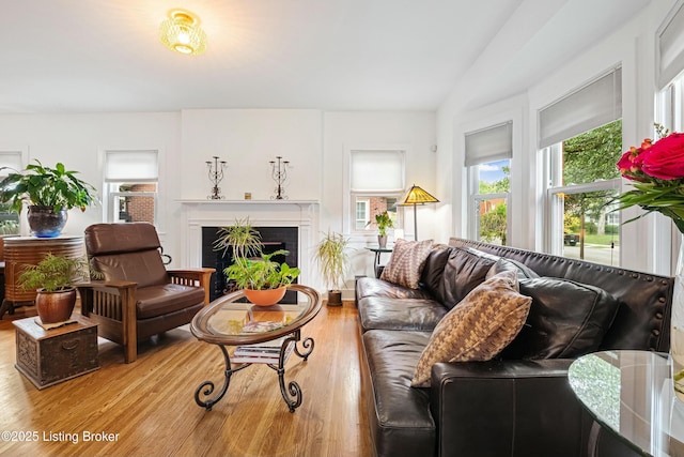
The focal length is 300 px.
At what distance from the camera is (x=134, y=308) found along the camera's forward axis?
2328 mm

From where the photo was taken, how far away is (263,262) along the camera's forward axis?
209 cm

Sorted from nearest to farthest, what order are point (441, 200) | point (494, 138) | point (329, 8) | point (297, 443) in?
1. point (297, 443)
2. point (329, 8)
3. point (494, 138)
4. point (441, 200)

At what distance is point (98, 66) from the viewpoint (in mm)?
2984

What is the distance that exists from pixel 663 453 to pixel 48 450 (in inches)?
89.9

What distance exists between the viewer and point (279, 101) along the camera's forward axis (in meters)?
3.87

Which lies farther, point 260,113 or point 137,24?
point 260,113

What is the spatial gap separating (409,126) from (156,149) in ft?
11.8

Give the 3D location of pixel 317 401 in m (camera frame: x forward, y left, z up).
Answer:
(1.83, 0.14, -1.04)

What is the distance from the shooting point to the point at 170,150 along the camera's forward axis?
14.2 ft

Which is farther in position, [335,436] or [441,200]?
[441,200]

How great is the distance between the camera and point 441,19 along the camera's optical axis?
2303mm

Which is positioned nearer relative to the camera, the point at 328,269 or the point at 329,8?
the point at 329,8

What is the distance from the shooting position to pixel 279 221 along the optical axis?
13.6 feet

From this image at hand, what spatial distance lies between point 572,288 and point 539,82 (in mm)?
2274

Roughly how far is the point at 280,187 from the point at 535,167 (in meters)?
2.96

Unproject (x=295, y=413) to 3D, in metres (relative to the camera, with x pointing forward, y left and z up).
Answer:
(1.72, 0.26, -1.04)

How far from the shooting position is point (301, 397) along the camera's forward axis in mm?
1811

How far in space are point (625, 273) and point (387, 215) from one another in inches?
118

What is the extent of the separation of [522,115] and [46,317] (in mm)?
4207

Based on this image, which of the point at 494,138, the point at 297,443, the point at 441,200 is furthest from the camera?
the point at 441,200

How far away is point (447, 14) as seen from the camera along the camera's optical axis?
7.36ft

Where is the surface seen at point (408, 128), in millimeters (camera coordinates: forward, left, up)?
(4258, -936, 1393)
